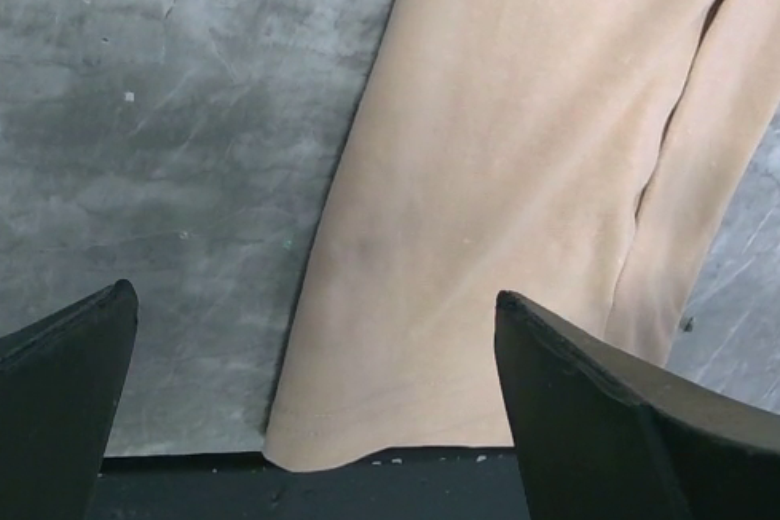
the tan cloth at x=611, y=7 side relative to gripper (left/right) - right
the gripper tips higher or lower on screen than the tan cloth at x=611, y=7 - lower
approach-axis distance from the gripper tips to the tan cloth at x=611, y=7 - 134 mm
